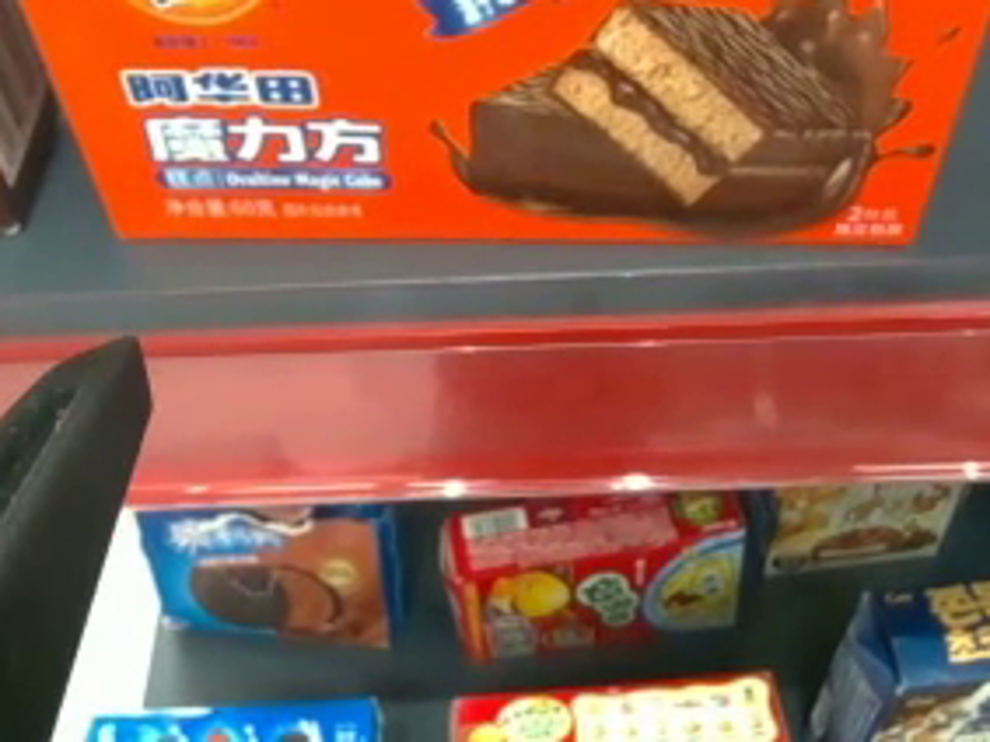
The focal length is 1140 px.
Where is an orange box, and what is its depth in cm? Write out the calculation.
Location: (543, 22)
Edges: (36, 28), (984, 28)
Span in the image = 984 − 36 = 948 px
True span ≈ 16.3 cm
Depth = focal length × true span / span in the image = 1140 × 16.3 / 948 = 19.6 cm
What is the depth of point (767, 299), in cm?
22.3
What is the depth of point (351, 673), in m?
0.587
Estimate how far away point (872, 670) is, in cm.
44.3
